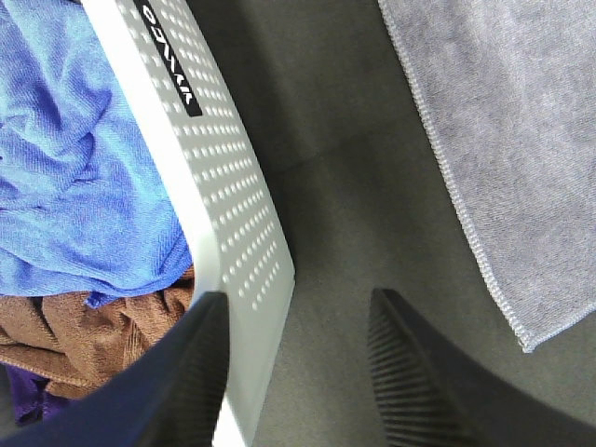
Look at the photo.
- Compute the up-down displacement of the blue-purple cloth at pixel (33, 404) from the gripper's pointing axis in the gripper frame. I need it in centimetres.
= 17.2 down
- Compute the up-down displacement of the grey perforated basket at pixel (158, 53) from the gripper's pointing axis in the gripper frame. I need it in centimetres.
= 6.3 up
- Compute the up-down displacement of the towel at pixel (71, 344) from the gripper's pointing axis in the gripper frame. I need it in centimetres.
= 10.2 down
- On which side, left or right, of the fingers is the blue-purple cloth at pixel (33, 404)?
= left
- Tell me whether the jaws would still fall short of the blue-purple cloth at pixel (33, 404) once pushed 40 cm along their axis. True or false?
= False
